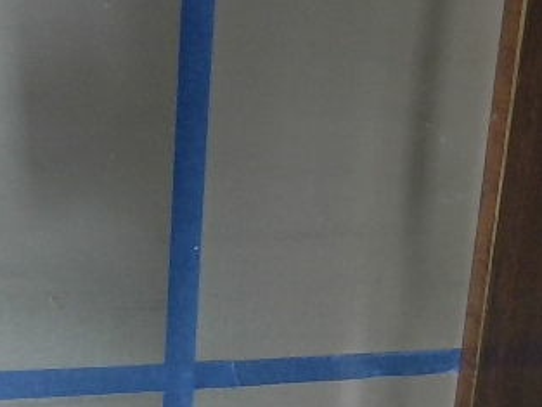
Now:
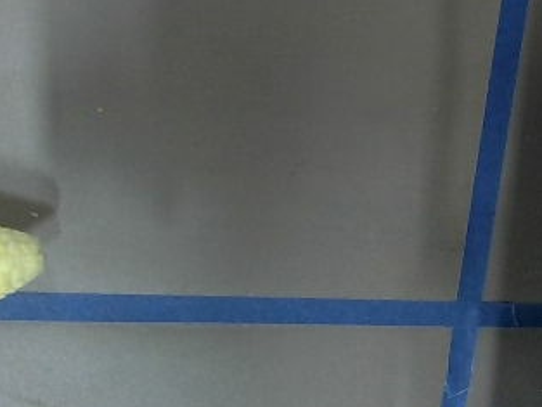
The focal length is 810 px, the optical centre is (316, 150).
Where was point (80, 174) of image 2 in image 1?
out of view
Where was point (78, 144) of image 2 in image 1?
out of view
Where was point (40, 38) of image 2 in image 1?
out of view
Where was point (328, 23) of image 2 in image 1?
out of view
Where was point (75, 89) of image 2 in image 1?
out of view
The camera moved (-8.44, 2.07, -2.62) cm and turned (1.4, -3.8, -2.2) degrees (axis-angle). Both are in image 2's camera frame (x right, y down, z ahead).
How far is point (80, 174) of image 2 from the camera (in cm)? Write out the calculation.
In image 1: out of view, so can't triangulate
Depth by eye ≈ 26.5 cm
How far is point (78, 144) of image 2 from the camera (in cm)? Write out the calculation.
In image 1: out of view, so can't triangulate
Depth by eye ≈ 26.2 cm
